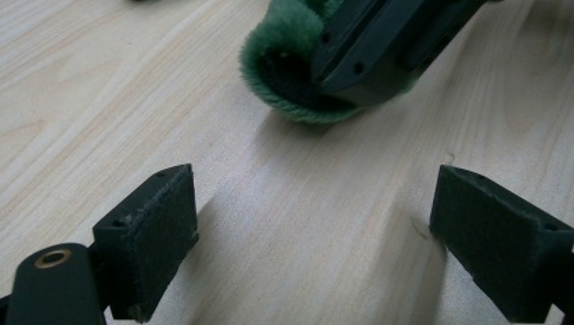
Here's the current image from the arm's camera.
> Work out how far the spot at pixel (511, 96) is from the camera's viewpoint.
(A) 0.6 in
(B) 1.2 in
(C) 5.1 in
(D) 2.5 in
C
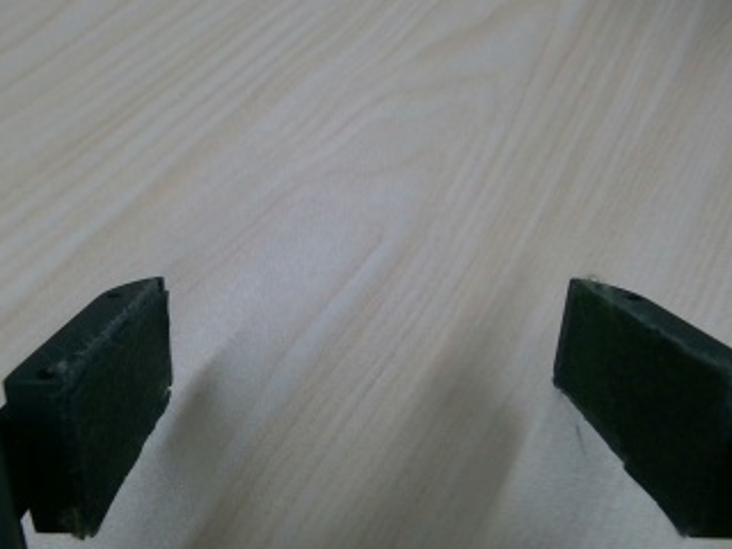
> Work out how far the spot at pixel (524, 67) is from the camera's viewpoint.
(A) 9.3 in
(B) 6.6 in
B
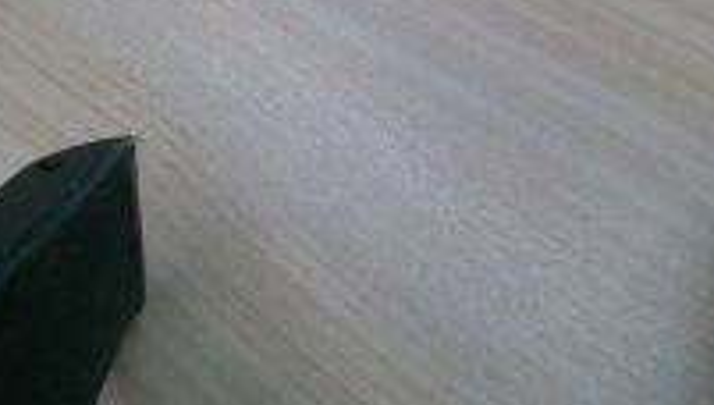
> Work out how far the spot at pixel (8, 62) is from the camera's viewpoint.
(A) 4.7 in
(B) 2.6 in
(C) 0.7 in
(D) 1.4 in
A
